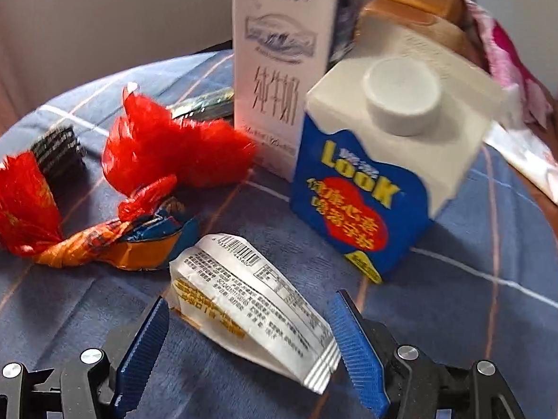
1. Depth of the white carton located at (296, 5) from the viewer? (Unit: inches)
Estimated at 4.0 in.
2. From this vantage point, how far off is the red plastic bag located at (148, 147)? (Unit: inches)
Maybe 5.6 in.
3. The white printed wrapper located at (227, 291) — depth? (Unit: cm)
Somewhere near 12.0 cm.
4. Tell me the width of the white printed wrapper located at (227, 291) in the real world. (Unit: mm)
About 41 mm, judging by the image.
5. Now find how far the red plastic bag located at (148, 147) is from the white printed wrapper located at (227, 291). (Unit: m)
The distance is about 0.082 m.
